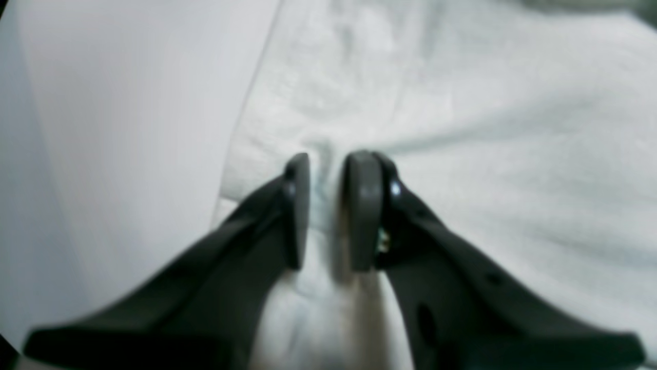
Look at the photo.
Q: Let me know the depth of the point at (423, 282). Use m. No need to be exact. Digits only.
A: 0.08
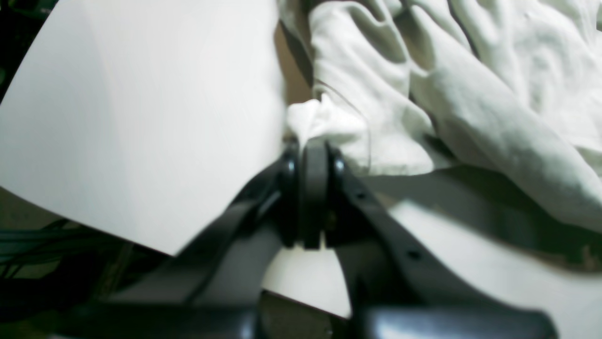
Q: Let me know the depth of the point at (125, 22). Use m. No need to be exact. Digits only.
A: 0.24
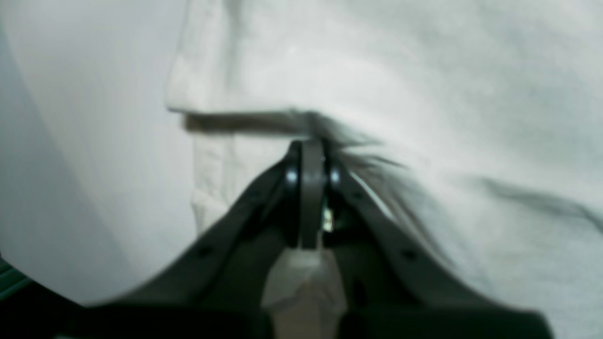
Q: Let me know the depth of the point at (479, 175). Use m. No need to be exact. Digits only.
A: 0.11
